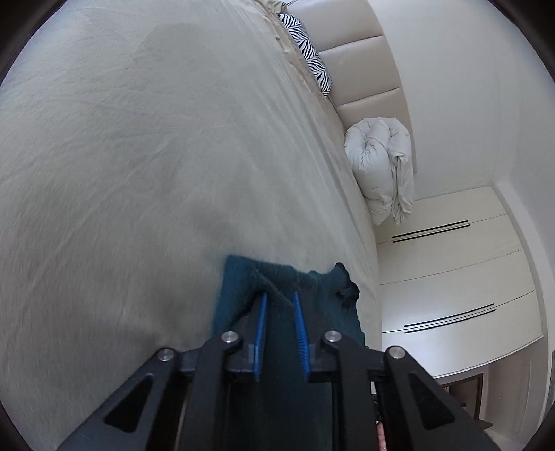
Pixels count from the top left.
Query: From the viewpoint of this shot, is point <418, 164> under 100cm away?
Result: No
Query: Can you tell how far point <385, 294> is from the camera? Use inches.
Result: 71.7in
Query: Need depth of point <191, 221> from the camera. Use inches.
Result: 3.6in
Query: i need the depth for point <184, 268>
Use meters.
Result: 0.083m
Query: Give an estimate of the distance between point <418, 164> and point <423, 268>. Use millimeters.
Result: 1068mm
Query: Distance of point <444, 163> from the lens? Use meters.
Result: 1.631m
